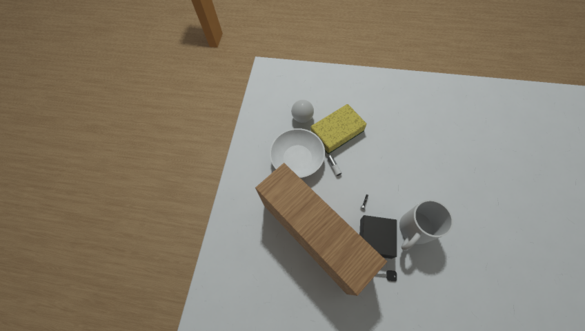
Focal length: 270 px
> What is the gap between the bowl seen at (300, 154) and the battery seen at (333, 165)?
roughly 2 centimetres
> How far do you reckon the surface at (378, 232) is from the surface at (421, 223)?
roughly 11 centimetres
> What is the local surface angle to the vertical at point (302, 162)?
roughly 90 deg
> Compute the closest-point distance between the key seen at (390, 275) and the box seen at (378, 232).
roughly 2 centimetres
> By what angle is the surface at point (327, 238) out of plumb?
roughly 90 deg
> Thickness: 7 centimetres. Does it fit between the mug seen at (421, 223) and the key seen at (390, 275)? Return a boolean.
false
